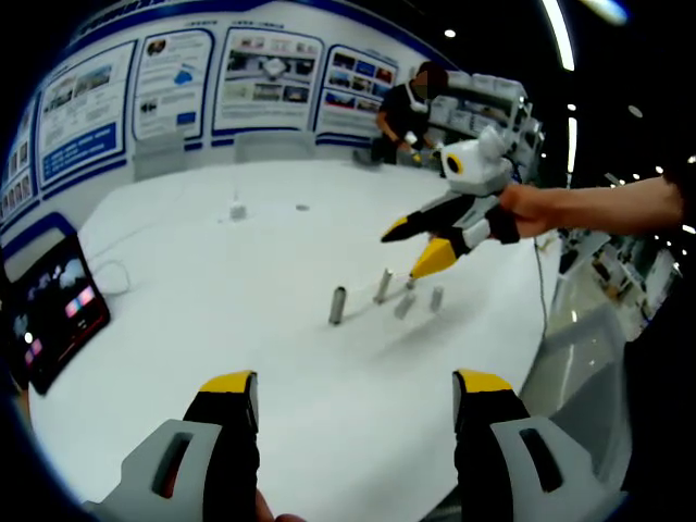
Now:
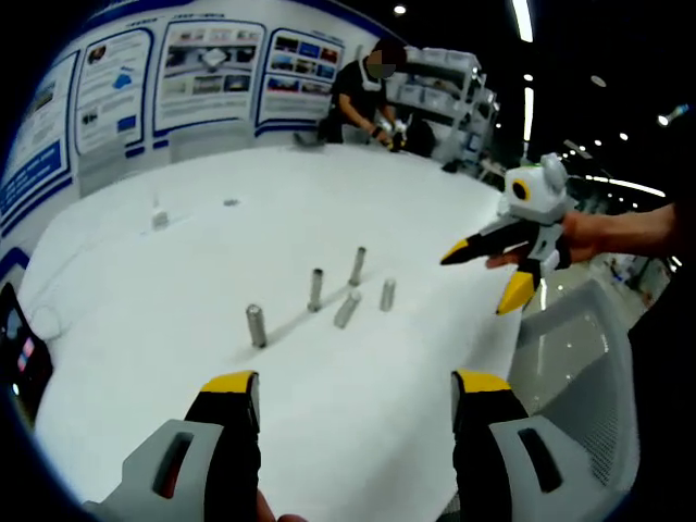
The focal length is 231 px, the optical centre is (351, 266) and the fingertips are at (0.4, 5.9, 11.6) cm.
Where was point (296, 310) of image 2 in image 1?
[364, 300]
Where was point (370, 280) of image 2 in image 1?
[423, 285]
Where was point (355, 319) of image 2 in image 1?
[410, 315]
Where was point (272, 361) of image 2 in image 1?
[332, 344]
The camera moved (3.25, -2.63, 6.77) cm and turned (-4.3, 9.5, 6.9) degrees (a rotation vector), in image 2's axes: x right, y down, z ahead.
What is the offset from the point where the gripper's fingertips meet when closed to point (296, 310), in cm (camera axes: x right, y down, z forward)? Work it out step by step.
Same point in image 1: (364, 300)
Lens distortion: small
Corrected for the turn = (364, 300) rotated by (4.3, -9.5, -6.9) degrees = (329, 283)
Disparity in x = 329 - 296 = 33 px
Pixels from centre = 329 - 351 = -22 px
Depth = (focal length × move right - pixels from centre × move ahead) / disparity = (231 × 3.25 - (-22) × 6.77) / 33 = (750.75 - (-148.94)) / 33 = 899.69 / 33 = 27.3 cm
Right of the camera ≈ -6.7 cm
Down from the camera ≈ 5.4 cm
Offset = (right, down, depth) - fingertips = (-6.7, 5.4, 27.3) - (0.4, 5.9, 11.6) = (-7.1, -0.5, 15.7) cm
Is that point where the fingertips would close? no
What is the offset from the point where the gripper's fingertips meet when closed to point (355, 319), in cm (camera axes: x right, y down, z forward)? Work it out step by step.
Same point in image 1: (410, 315)
Lens distortion: small
Corrected for the turn = (410, 315) rotated by (4.3, -9.5, -6.9) degrees = (374, 291)
Disparity in y = 291 - 319 = -28 px
Pixels from centre = 291 - 266 = 25 px
Depth = (focal length × move down - pixels from centre × move ahead) / disparity = (231 × (-2.63) - 25 × 6.77) / (-28) = (-607.53 - 169.25) / (-28) = -776.78 / (-28) = 27.7 cm
Right of the camera = (x - centre x) × depth / focal length = (355 - 351) × 27.7 / 231 = 0.5 cm
Down from the camera = (y - centre y) × depth / focal length = (319 - 266) × 27.7 / 231 = 6.4 cm
Offset = (right, down, depth) - fingertips = (0.5, 6.4, 27.7) - (0.4, 5.9, 11.6) = (0.1, 0.5, 16.1) cm
Is that point where the fingertips would close? no
